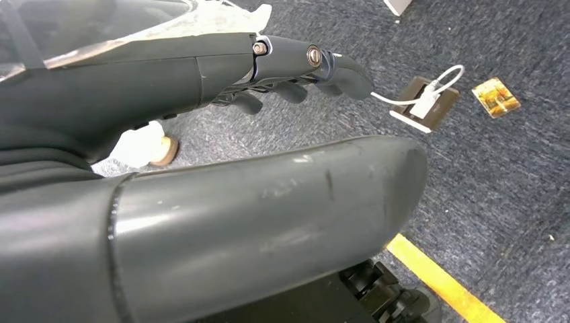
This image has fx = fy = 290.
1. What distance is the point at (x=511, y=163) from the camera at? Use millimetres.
453
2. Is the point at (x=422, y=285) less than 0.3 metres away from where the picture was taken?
nope
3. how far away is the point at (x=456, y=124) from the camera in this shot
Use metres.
0.507
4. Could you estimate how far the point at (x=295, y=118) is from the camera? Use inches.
27.4
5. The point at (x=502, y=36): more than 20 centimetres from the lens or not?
yep
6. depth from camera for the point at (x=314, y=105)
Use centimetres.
67.4
